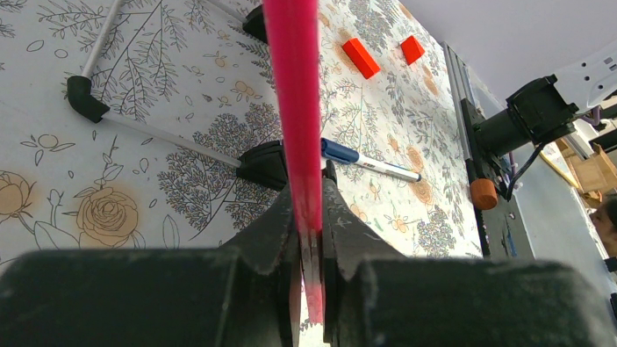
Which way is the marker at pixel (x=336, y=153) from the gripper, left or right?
right

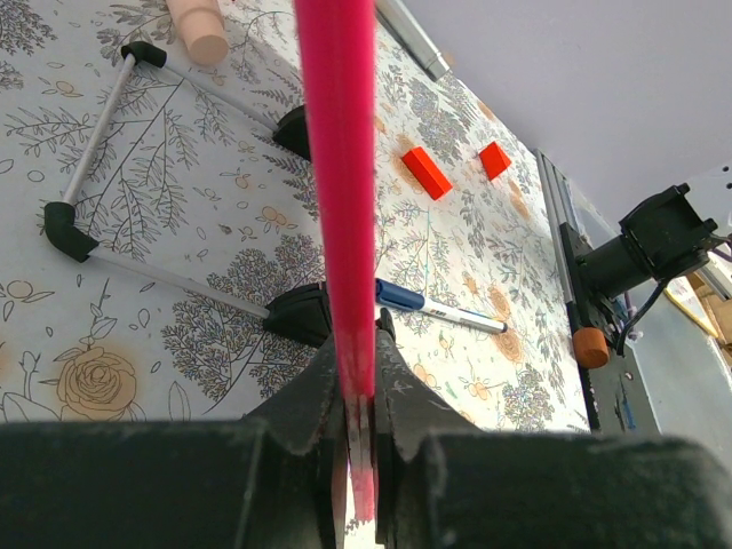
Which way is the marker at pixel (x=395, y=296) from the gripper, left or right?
right

